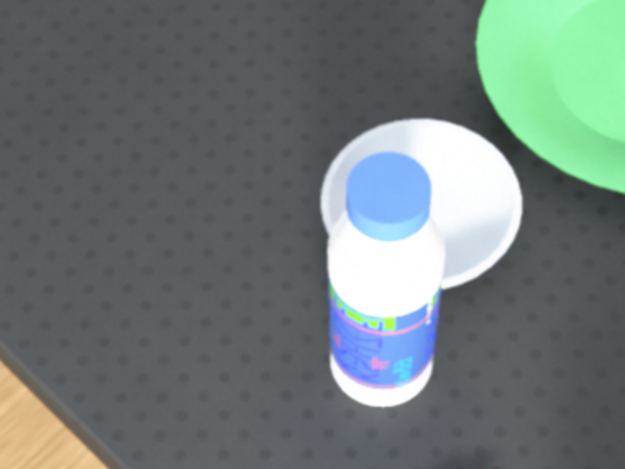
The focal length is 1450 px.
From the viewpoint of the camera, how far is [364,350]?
1.876 ft

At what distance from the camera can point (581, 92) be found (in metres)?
0.690

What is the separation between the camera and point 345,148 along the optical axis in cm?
65.5

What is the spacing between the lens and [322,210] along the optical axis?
638 millimetres

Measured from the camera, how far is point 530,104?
67.7 centimetres

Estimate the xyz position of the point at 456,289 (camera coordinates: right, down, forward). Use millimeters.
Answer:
(63, 24, 642)

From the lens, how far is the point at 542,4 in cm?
71.0

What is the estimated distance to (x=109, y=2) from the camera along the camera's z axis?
73.0 cm

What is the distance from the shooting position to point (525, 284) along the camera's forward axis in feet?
2.107

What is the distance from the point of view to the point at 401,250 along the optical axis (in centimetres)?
51.7
